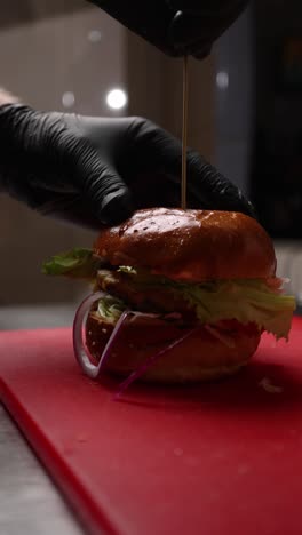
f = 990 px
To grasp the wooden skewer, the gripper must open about 0.3 centimeters.
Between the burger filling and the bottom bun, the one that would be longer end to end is the burger filling.
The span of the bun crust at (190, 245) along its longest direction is 10.6 centimeters.
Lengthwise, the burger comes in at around 15.2 centimeters.
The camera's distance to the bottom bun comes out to 59.3 centimeters.
